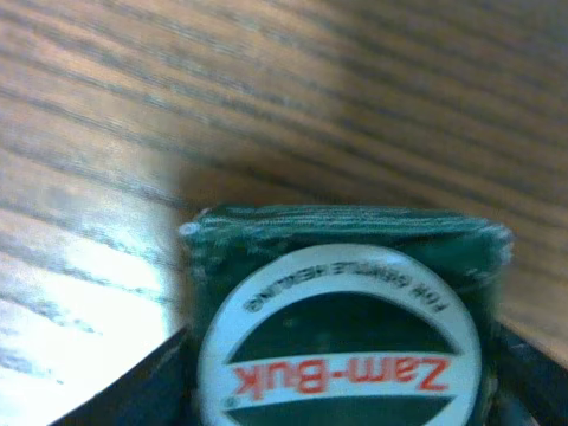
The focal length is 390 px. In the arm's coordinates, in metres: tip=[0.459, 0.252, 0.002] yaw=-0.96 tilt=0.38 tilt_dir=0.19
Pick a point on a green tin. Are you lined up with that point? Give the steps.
Green tin: pixel (342, 320)
Spot straight below the gripper: (326, 352)
Gap right in the picture ≈ 0.000 m
Gap up in the picture ≈ 0.017 m
Picture right, in the arm's axes = (cos(yaw), sin(yaw)) = (cos(-0.96), sin(-0.96)) = (0.574, -0.819)
Picture up, in the arm's axes = (-sin(yaw), cos(yaw)) = (0.819, 0.574)
Move = gap right × picture right + gap up × picture up = 0.000 × (0.574, -0.819) + 0.017 × (0.819, 0.574) = (0.014, 0.010) m
Goal = tip + move = (0.459, 0.252) + (0.014, 0.010) = (0.473, 0.262) m
Length of the move = √(0.014² + 0.010²) = 0.017 m
Lined up (within 0.02 m)? 0.017 < 0.02, so yes
